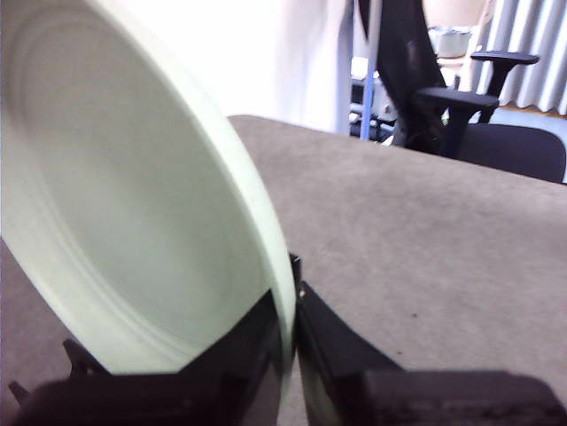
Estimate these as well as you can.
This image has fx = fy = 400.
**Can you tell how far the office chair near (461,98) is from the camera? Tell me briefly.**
Depth: 112.5 cm.

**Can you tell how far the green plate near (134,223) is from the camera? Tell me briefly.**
Depth: 16.1 cm.

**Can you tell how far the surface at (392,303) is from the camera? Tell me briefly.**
Depth: 44.8 cm.

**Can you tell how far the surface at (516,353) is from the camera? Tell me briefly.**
Depth: 39.1 cm.

